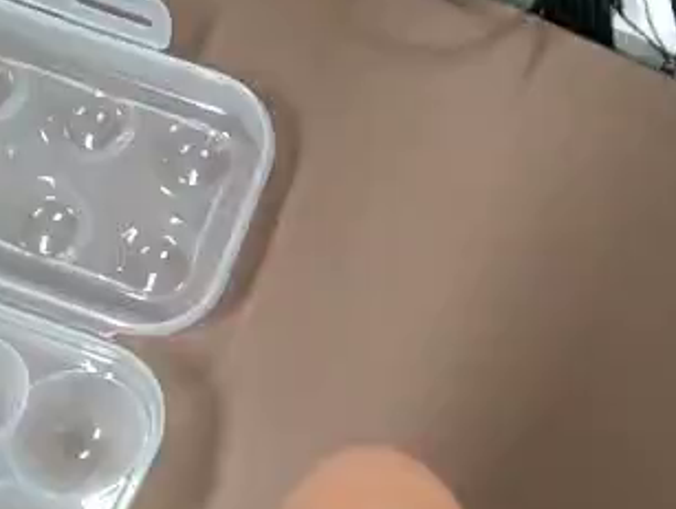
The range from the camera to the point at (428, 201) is 36.4 centimetres.
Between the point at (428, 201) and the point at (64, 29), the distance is 16.7 centimetres.
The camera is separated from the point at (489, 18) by 37.9 centimetres.
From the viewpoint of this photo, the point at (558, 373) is 34.7 centimetres away.
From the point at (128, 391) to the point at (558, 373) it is 17.3 centimetres.
